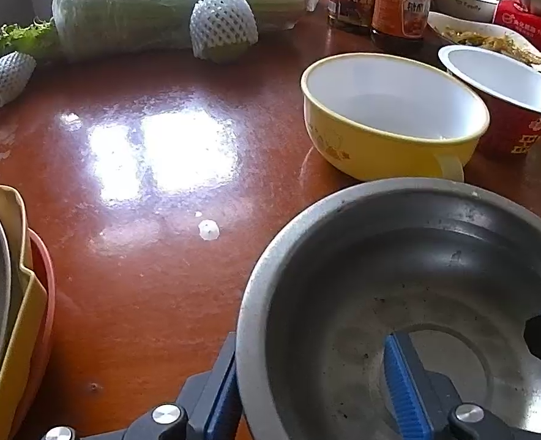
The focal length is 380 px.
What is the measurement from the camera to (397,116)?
0.24 meters

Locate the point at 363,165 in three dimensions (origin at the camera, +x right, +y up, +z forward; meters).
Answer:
(0.046, 0.028, 0.184)

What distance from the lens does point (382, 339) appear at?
5.61 inches

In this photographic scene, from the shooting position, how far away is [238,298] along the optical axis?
162 millimetres

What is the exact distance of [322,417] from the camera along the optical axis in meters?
0.12

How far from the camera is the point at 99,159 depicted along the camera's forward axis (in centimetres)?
23.9

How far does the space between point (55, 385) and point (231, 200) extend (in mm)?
130

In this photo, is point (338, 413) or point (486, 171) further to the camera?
point (486, 171)

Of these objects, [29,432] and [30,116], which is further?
[30,116]

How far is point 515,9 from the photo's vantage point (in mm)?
385

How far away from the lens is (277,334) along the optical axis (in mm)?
111

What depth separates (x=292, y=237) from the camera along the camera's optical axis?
0.13m

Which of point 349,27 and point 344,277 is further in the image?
point 349,27

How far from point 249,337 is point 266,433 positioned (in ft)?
0.09

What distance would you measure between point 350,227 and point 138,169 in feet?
0.49

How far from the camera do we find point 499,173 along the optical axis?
22.3cm

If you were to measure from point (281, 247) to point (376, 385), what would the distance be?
0.215 feet

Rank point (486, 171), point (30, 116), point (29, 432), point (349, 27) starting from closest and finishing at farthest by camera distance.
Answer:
point (29, 432), point (486, 171), point (30, 116), point (349, 27)

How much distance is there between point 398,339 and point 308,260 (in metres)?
0.04

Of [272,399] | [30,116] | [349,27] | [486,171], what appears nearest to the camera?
[272,399]

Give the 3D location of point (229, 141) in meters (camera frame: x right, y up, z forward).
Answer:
(-0.027, 0.051, 0.244)

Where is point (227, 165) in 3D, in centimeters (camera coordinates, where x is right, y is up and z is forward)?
(-2.7, 3.3, 22.6)

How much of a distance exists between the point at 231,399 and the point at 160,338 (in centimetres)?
6.9
